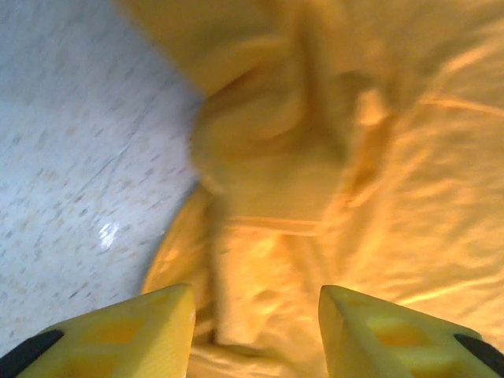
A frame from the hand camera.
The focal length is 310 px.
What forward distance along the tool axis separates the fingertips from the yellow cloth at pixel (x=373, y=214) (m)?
Roughly 0.104 m
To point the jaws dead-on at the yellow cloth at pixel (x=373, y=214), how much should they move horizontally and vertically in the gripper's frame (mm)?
Right 76 mm; down 33 mm
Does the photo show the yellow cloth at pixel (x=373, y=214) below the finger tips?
No
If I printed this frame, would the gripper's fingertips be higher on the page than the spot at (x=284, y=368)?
Yes
